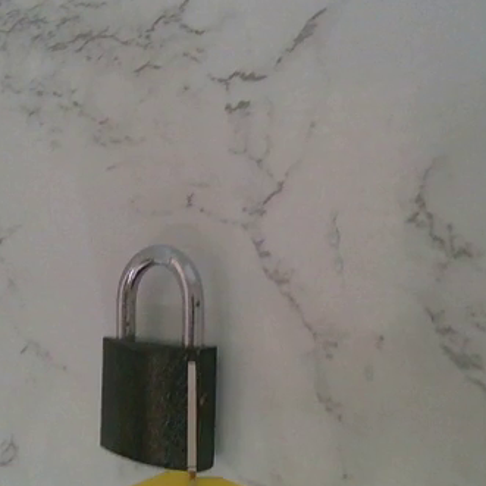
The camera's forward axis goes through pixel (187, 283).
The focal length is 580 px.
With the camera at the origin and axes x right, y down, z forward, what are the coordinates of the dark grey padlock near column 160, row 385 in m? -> (-0.006, 0.023, 0.130)
